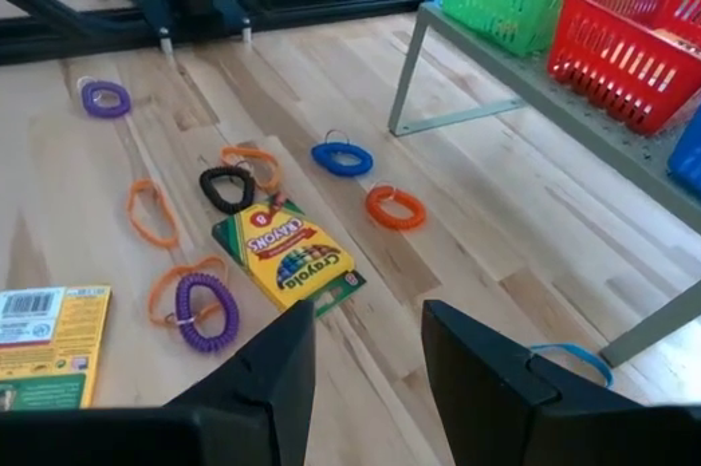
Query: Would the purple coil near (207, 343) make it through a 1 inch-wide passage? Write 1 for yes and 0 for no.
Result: 0
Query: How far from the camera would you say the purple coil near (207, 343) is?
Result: approx. 0.29 meters
